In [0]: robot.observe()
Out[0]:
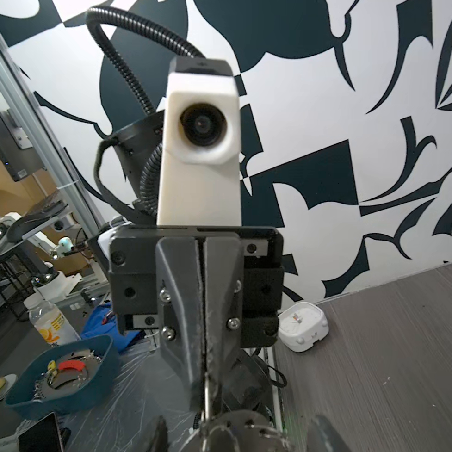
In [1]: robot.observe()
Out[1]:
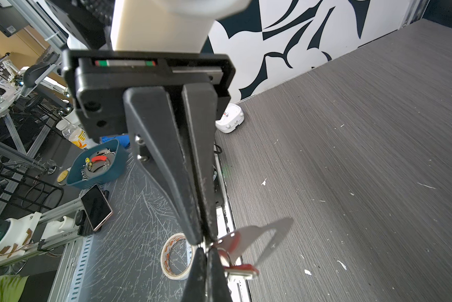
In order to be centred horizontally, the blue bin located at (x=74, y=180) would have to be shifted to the right.
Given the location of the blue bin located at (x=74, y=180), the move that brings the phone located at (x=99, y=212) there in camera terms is 16.9 centimetres to the left, 8.2 centimetres up and 11.9 centimetres forward.
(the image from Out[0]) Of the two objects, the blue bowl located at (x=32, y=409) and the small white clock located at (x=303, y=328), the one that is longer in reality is the blue bowl.
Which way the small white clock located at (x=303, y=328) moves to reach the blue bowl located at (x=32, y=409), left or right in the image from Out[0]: left.
